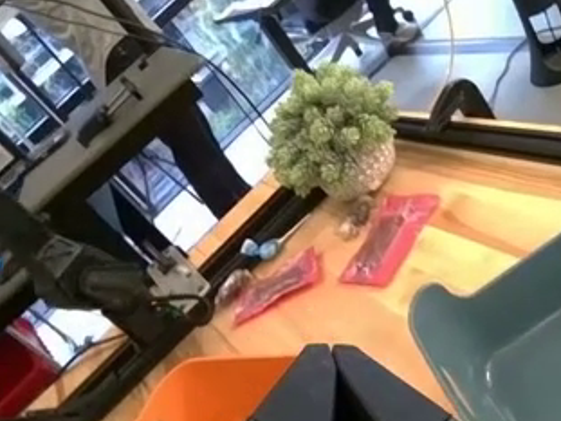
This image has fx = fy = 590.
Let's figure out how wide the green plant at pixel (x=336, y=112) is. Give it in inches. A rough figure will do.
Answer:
Side to side, the width of the green plant at pixel (x=336, y=112) is about 4 inches.
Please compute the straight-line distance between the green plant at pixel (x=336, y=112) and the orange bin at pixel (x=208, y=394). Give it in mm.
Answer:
The green plant at pixel (x=336, y=112) and the orange bin at pixel (x=208, y=394) sit about 294 millimeters from each other.
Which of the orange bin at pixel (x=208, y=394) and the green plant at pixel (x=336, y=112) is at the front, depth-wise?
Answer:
Comparing how far the orange bin at pixel (x=208, y=394) and the green plant at pixel (x=336, y=112) are from the camera, the nearer is the orange bin.
